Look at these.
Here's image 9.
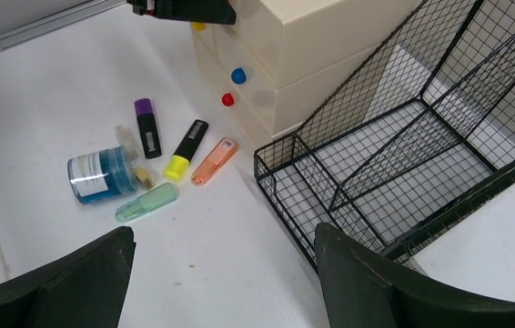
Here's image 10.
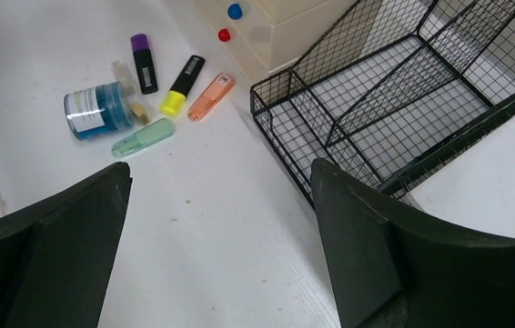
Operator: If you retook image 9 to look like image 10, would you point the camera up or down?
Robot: down
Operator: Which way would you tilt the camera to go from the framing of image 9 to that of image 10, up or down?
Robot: down
